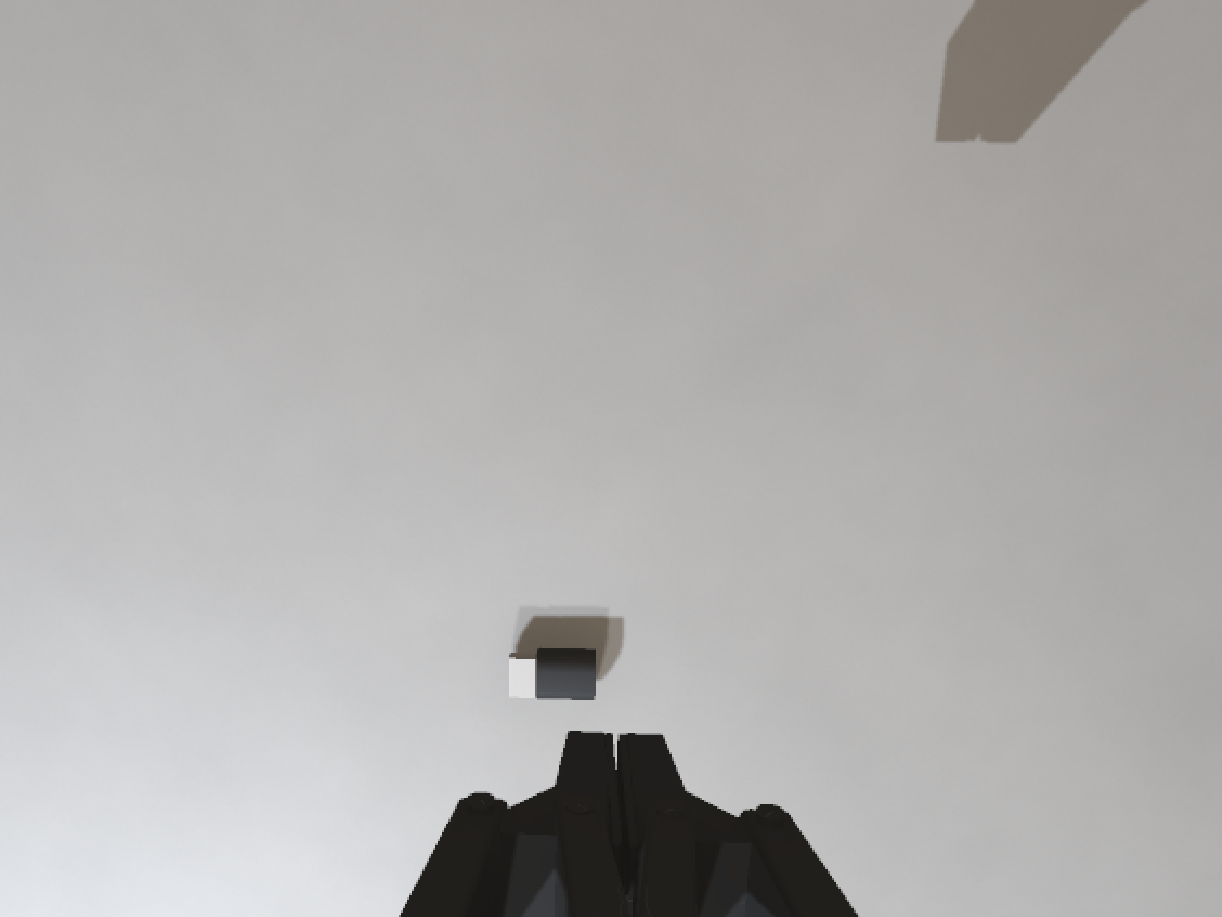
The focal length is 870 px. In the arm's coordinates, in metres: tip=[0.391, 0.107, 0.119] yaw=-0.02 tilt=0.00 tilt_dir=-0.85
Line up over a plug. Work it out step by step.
Plug: at (553, 675)
Going straight down, the gripper lands at: (597, 594)
Offset right in the picture ~ -0.013 m
Offset up in the picture ~ -0.022 m
Picture right, in the arm's axes = (cos(yaw), sin(yaw)) = (cos(-0.02), sin(-0.02)) = (1.000, -0.020)
Picture up, in the arm's axes = (-sin(yaw), cos(yaw)) = (0.020, 1.000)
Move = offset right * picture right + offset up * picture up = -0.013 * (1.000, -0.020) + (-0.022) * (0.020, 1.000) = (-0.013, -0.022) m
Goal = tip + move = (0.391, 0.107) + (-0.013, -0.022) = (0.378, 0.085) m
Distance to move = sqrt((-0.013)**2 + (-0.022)**2) = 0.026 m
Lined up already (within 0.02 m)? 0.026 >= 0.02, so no
